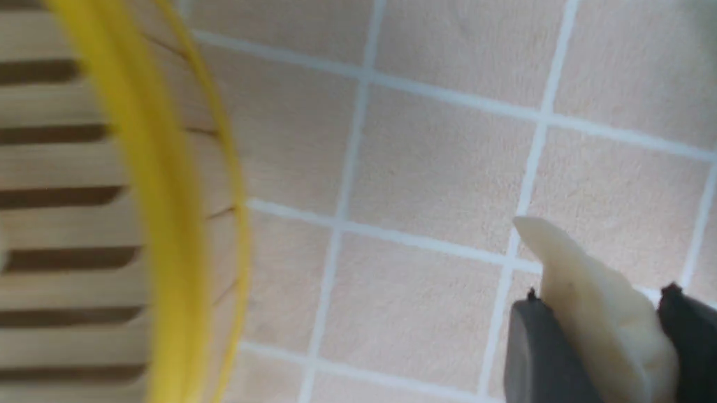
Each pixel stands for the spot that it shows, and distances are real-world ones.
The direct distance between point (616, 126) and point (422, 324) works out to 7.2 centimeters.
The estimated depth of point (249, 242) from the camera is 16.7 centimeters.
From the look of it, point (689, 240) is 17.0 centimeters from the camera.
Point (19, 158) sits 13.3 centimeters from the camera.
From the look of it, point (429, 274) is 17.0 centimeters from the camera.
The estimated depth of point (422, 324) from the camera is 17.2 centimeters.
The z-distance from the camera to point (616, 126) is 16.4 centimeters.
